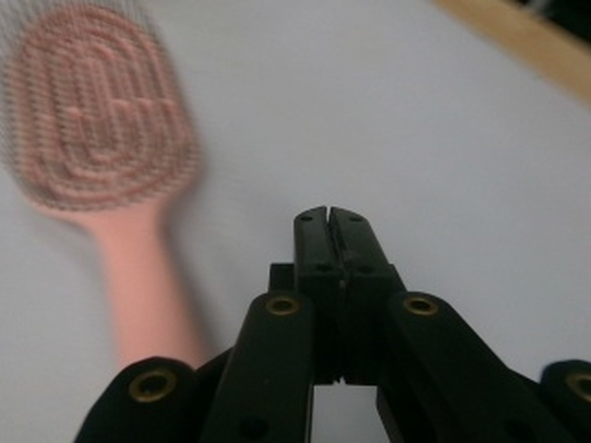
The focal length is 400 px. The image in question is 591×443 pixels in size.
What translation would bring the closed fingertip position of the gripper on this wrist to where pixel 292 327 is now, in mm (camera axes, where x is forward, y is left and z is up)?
(-46, 7, -11)

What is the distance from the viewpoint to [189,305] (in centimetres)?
14.8

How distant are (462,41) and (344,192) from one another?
0.147 metres

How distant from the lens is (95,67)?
18.3cm

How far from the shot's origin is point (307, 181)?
0.600 feet

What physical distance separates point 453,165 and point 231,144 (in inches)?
4.30

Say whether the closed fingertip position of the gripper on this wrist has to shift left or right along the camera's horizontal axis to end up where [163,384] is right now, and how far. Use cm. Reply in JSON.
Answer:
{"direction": "left", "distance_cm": 2.6}

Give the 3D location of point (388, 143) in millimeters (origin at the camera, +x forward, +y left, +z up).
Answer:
(202, -47, 39)

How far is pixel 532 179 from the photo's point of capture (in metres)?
0.203

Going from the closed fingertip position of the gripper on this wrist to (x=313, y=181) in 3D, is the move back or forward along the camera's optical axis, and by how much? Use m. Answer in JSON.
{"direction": "forward", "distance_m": 0.071}

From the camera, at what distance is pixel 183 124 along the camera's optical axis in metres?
0.185

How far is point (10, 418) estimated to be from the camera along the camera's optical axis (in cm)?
12.3

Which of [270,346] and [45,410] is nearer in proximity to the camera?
[270,346]

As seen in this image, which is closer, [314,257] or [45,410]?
[314,257]

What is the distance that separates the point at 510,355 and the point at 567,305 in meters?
0.038

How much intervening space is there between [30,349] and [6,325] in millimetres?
13

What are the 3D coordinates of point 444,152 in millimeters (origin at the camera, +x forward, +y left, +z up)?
(204, -75, 35)

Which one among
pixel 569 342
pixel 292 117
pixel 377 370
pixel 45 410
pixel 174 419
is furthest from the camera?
pixel 292 117

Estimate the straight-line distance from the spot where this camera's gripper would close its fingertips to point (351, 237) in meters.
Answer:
0.023

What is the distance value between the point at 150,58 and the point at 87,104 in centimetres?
4.0

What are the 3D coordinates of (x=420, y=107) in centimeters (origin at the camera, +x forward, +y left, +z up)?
(21.7, -6.7, 6.1)

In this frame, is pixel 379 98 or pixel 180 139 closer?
pixel 180 139

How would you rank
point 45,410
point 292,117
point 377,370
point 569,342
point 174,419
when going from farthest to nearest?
point 292,117 > point 569,342 > point 45,410 > point 377,370 > point 174,419

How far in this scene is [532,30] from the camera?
0.270 metres

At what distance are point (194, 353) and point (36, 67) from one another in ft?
0.497

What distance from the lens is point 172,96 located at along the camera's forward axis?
0.189 m

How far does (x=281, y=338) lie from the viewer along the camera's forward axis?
0.209 feet
